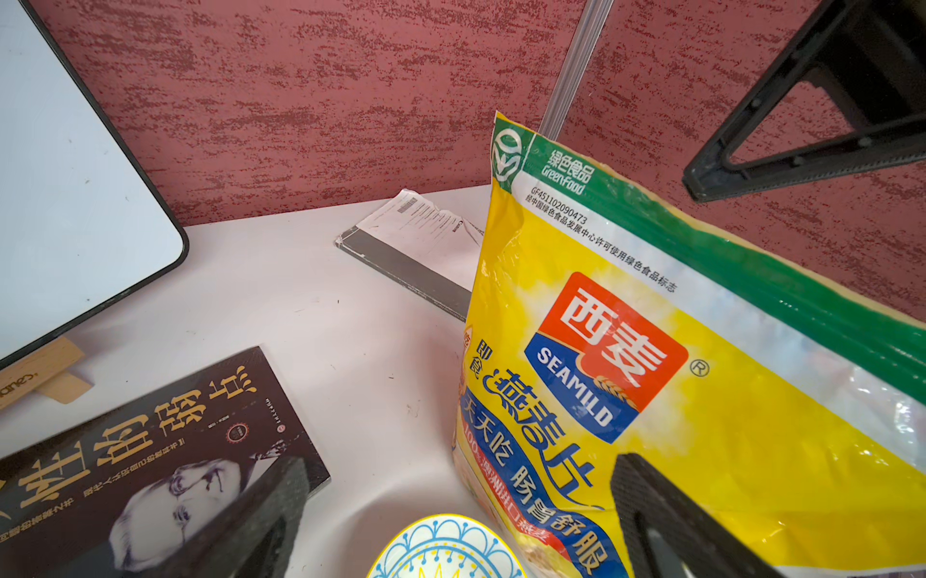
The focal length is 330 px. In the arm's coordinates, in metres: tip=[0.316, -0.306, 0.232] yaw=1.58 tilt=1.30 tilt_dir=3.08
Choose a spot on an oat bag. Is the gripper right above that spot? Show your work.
Oat bag: pixel (651, 340)
Spot straight below the gripper: below the image
Offset right in the image ≈ 0.078 m
Offset up in the image ≈ 0.049 m
Image right, in the arm's axes = (cos(yaw), sin(yaw)) = (cos(1.58), sin(1.58)) = (-0.009, 1.000)
Image up, in the arm's axes = (-sin(yaw), cos(yaw)) = (-1.000, -0.009)
Move = offset right · image right + offset up · image up = 0.078 · (-0.009, 1.000) + 0.049 · (-1.000, -0.009) = (-0.050, 0.078) m
New position = tip + move = (0.316, -0.306) + (-0.050, 0.078) = (0.266, -0.228) m
Length of the move = √((-0.050)² + 0.078²) = 0.093 m
Lined up (within 0.02 m)? 0.093 ≥ 0.02, so no
